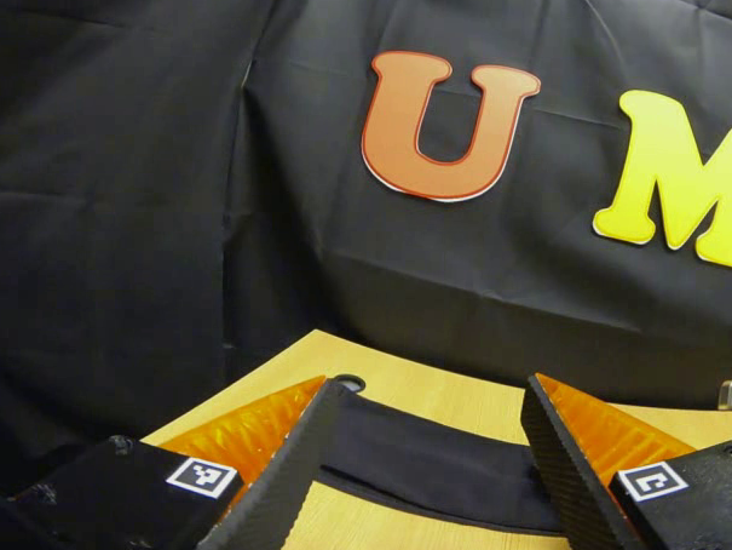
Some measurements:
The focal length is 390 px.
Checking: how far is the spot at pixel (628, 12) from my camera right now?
The spot at pixel (628, 12) sits about 16.2 in away.
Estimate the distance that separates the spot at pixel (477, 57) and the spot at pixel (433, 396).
Roughly 26.8 in.
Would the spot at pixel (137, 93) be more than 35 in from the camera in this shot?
no
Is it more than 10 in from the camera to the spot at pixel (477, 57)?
yes
